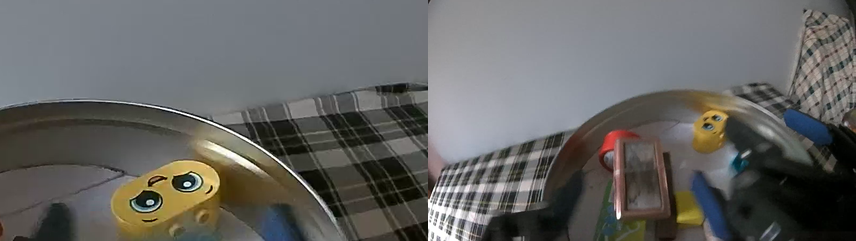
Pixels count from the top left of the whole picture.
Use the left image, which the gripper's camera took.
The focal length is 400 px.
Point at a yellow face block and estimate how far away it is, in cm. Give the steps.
Location: (170, 194)
Edge pixels: (110, 207), (221, 186)
Span in pixels = sqrt((221 - 110)**2 + (207 - 186)**2) = 113 px
Real span ~ 5.7 cm
Distance = focal length * real span / span in pixels = 400 * 5.7 / 113 = 20.2 cm
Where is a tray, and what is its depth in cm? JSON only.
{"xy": [98, 109], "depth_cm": 23.4}
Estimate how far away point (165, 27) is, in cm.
29.8
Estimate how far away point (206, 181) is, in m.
0.205
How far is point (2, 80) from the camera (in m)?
0.307
